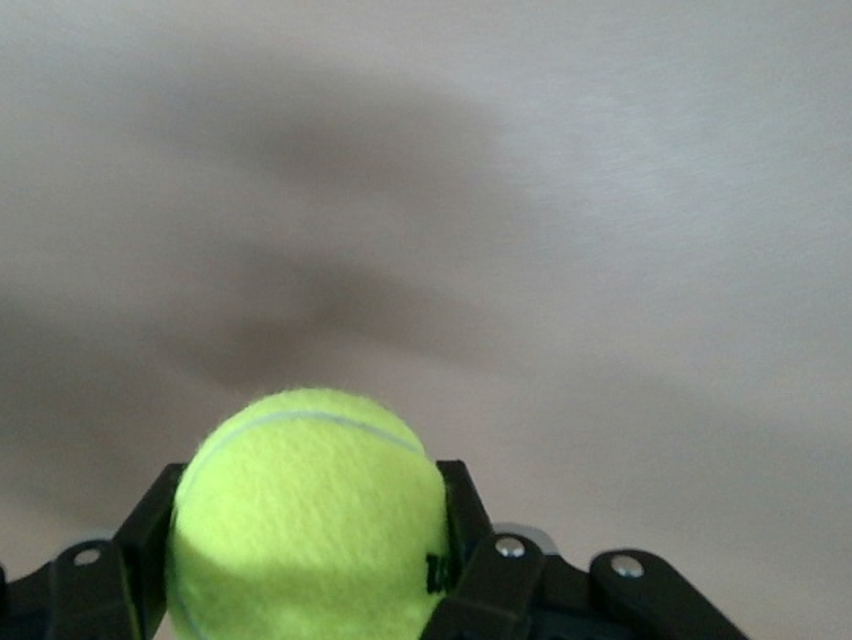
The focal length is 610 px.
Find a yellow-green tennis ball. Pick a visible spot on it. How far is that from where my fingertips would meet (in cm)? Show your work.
Where the fingertips would meet: at (316, 486), depth ≈ 16.4 cm
Yellow-green tennis ball: at (308, 525), depth ≈ 11.1 cm
Ahead = object depth − fingertip depth = 11.1 − 16.4 = -5.3 cm
Right of the fingertips ≈ 0.2 cm
Down from the fingertips ≈ -1.2 cm
Distance = √(ahead² + right² + down²) = √((-5.3)² + 0.2² + (-1.2)²) = 5.4 cm
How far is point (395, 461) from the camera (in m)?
0.127
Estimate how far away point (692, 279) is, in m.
0.250
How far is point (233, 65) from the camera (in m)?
0.267
